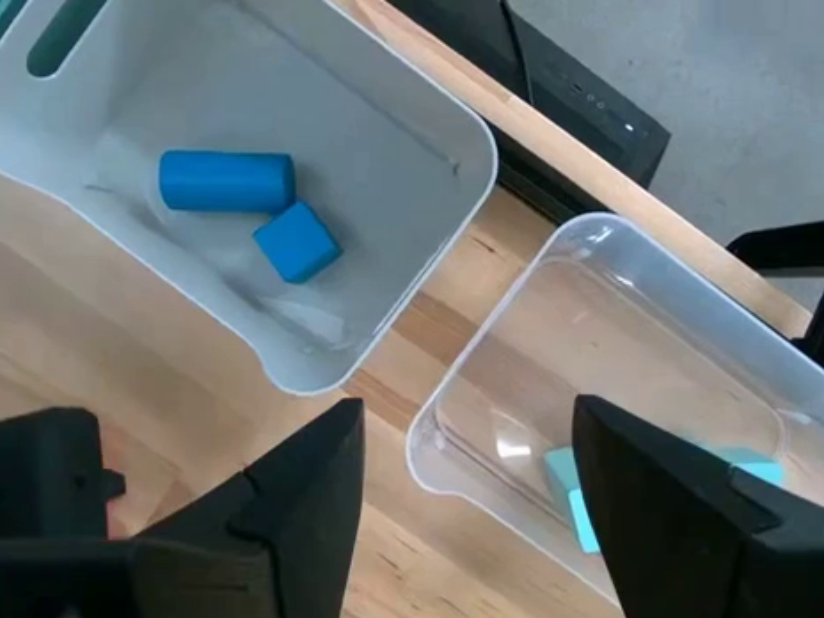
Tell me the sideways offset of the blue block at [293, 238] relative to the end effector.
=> 7.5cm to the left, approximately.
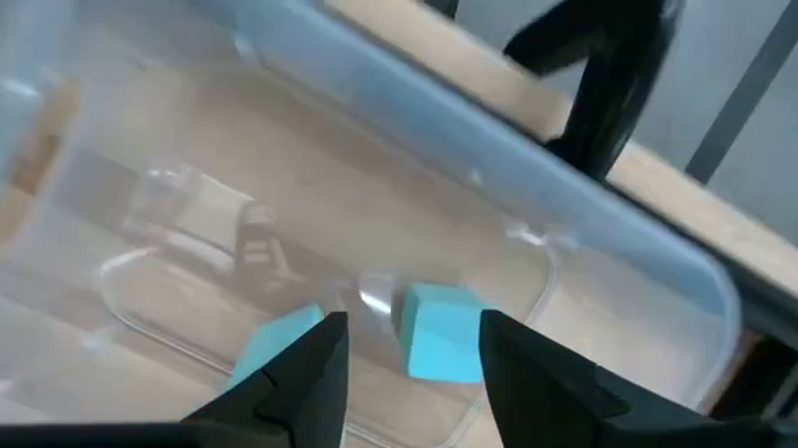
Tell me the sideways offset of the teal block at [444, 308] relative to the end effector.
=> 1.4cm to the right, approximately.
